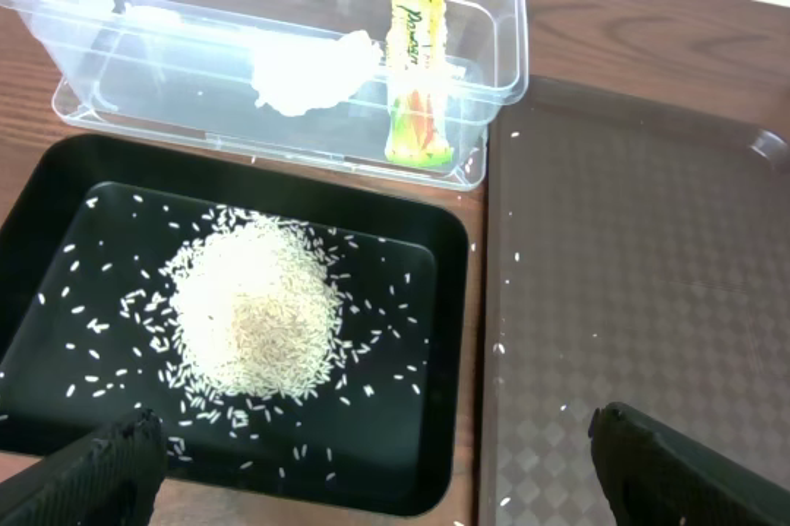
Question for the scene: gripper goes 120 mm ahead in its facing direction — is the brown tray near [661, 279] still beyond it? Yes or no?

yes

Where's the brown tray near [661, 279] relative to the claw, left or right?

right

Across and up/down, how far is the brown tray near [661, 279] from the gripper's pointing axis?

right: 222 mm, down: 100 mm

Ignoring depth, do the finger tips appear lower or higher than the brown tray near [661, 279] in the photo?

lower

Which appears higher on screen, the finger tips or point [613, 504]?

the finger tips

